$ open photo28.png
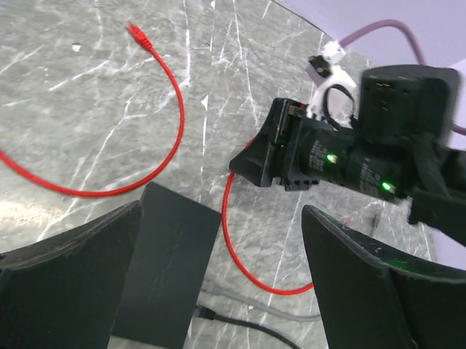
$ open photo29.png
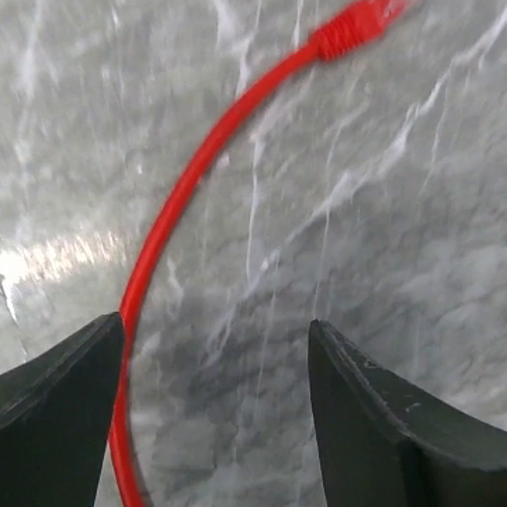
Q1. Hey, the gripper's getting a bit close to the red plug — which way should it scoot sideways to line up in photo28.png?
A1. Left

